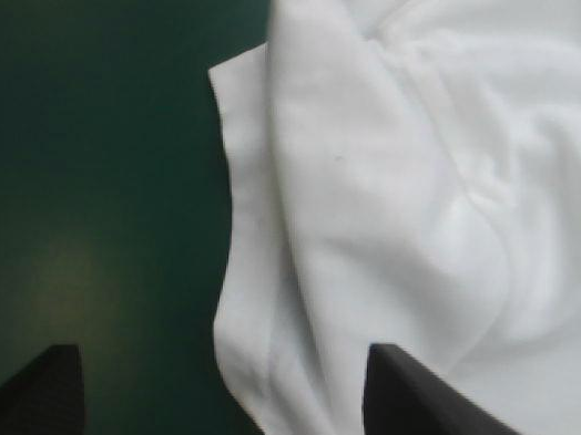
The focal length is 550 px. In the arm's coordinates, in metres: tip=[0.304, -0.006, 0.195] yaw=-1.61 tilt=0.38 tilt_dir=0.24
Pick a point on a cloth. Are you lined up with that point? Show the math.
Cloth: at (437, 87)
Where the gripper would land: (253, 313)
Offset right in the image ≈ 0.076 m
Offset up in the image ≈ 0.090 m
Image right, in the arm's axes = (cos(yaw), sin(yaw)) = (cos(-1.61), sin(-1.61)) = (-0.039, -0.999)
Image up, in the arm's axes = (-sin(yaw), cos(yaw)) = (0.999, -0.039)
Move = offset right · image right + offset up · image up = 0.076 · (-0.039, -0.999) + 0.090 · (0.999, -0.039) = (0.087, -0.079) m
Target = tip + move = (0.304, -0.006) + (0.087, -0.079) = (0.391, -0.085) m
Length of the move = √(0.087² + (-0.079)²) = 0.118 m
Lined up (within 0.02 m)? 0.118 ≥ 0.02, so no
